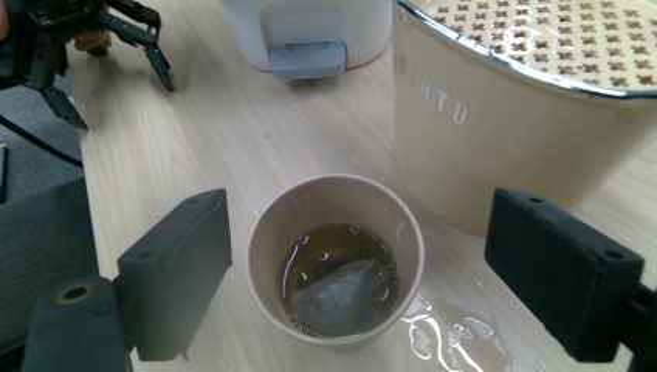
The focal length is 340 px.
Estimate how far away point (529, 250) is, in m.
0.081
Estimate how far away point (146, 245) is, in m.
0.068
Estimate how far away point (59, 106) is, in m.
0.291
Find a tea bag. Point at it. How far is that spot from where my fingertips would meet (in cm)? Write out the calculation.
Where the fingertips would meet: at (354, 205), depth ≈ 11.2 cm
Tea bag: at (341, 306), depth ≈ 15.7 cm
Ahead = object depth − fingertip depth = 15.7 − 11.2 = 4.5 cm
Right of the fingertips ≈ -0.2 cm
Down from the fingertips ≈ 5.0 cm
Straight-line distance = √(ahead² + right² + down²) = √(4.5² + (-0.2)² + 5.0²) = 6.7 cm
